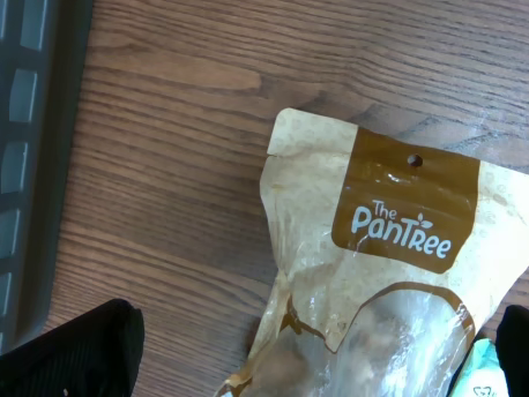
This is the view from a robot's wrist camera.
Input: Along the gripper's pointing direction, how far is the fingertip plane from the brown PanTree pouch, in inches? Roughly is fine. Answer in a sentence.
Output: In the gripper's forward direction, the gap from the tips to the brown PanTree pouch measures 3 in.
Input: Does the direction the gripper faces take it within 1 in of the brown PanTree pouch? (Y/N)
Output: N
